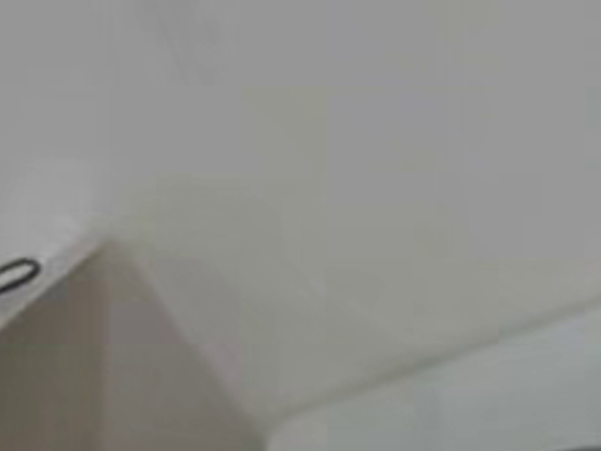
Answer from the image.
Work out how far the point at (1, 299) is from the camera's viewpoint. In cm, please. 54 cm
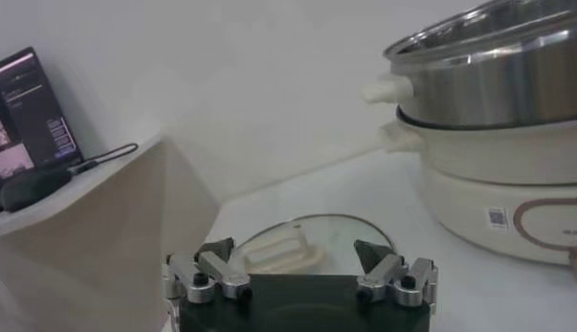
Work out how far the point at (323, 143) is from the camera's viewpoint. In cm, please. 69 cm
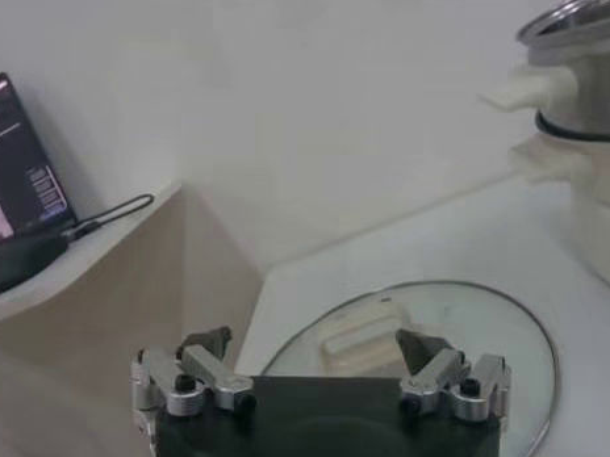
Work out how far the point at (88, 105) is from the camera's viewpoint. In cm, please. 67 cm
